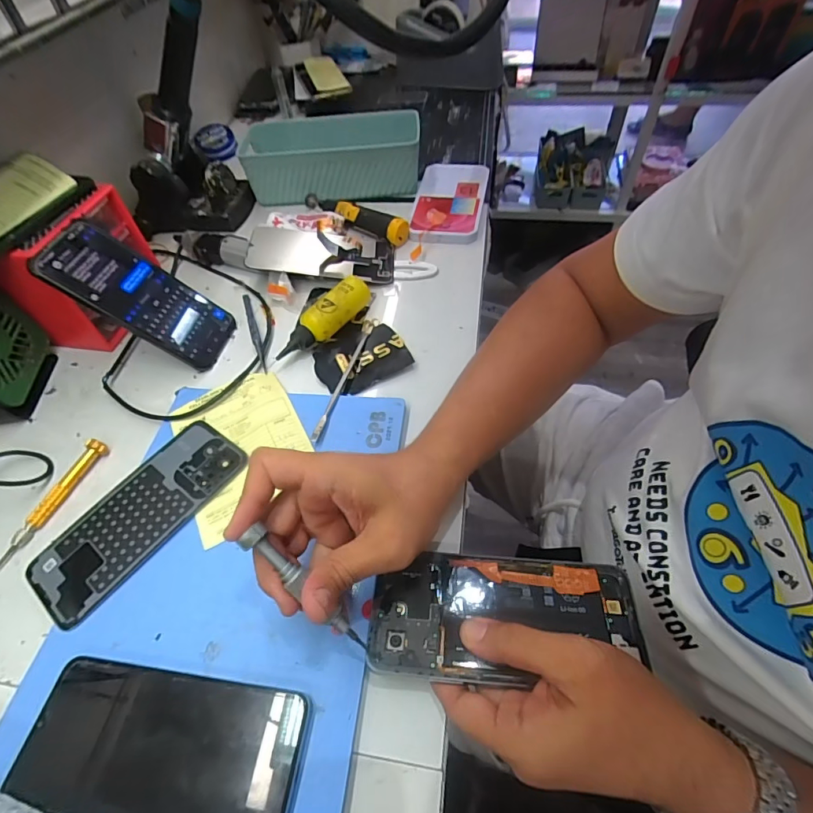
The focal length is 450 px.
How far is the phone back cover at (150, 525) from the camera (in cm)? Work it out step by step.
Edge pixels: (42, 605), (224, 436)
Real span ~ 19.8 cm
Span in the image = sqrt((224 - 42)**2 + (605 - 436)**2) = 248 px
Distance = focal length * real span / span in the image = 450 * 19.8 / 248 = 35.9 cm
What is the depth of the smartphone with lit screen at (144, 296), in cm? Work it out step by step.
Edge pixels: (50, 242), (225, 347)
Real span ~ 19.8 cm
Span in the image = sqrt((225 - 50)**2 + (347 - 242)**2) = 204 px
Distance = focal length * real span / span in the image = 450 * 19.8 / 204 = 43.7 cm
